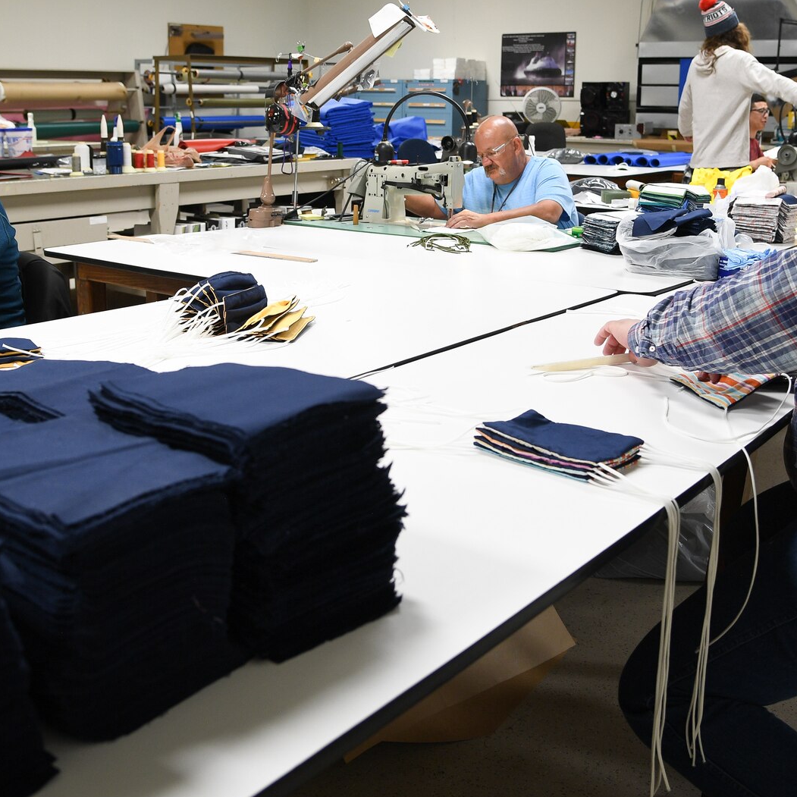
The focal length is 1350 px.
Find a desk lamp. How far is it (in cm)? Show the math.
Position in the image: (329, 87)
Edges: (247, 224), (403, 2)
Apparent span = √((403 − 247)² + (224 − 2)²) = 271 px
Physical span ≈ 80.4 cm
Depth = focal length × physical span / apparent span = 1350 × 80.4 / 271 = 400.5 cm
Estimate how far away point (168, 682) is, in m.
1.450
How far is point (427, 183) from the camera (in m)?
4.294
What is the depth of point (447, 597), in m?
1.664
